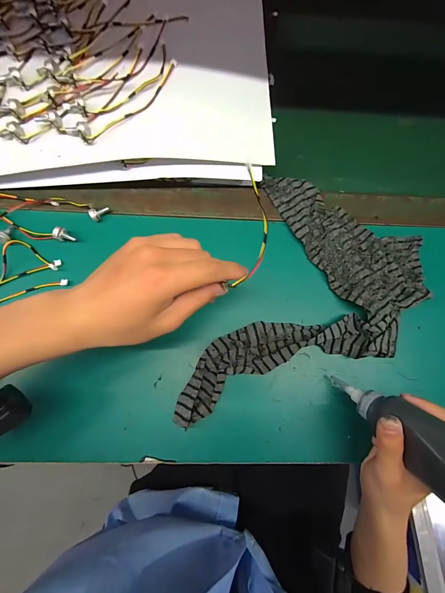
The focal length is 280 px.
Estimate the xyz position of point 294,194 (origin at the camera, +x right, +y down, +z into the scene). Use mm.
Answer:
(102, -141, 385)

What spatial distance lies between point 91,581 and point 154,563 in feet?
0.212

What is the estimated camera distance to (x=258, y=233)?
379 millimetres

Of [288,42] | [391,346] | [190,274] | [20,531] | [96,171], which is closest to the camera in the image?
[190,274]

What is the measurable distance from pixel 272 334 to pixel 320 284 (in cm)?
9.6

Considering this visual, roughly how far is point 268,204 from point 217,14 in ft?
0.830

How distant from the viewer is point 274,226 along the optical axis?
37.5cm

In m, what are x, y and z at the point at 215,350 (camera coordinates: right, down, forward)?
(-0.006, 0.064, 0.336)

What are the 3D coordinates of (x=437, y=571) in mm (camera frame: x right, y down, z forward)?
(483, 615, 582)

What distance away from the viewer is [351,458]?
0.312 metres

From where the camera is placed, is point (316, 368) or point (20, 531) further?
point (20, 531)

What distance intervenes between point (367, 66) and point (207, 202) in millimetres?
387

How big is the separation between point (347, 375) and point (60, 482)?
1044 mm

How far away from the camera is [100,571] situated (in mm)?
223

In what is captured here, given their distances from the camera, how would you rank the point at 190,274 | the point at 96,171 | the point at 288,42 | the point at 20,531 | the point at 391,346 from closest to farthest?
1. the point at 190,274
2. the point at 391,346
3. the point at 96,171
4. the point at 288,42
5. the point at 20,531

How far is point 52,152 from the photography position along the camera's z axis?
354mm

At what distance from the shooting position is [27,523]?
2.850ft

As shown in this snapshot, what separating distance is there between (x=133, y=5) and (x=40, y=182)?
249mm

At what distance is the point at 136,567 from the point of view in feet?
0.804

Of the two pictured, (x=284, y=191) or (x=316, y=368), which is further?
(x=284, y=191)

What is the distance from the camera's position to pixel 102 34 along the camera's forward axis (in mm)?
356

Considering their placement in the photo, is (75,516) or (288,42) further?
(75,516)

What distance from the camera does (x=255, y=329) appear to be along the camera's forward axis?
0.335m
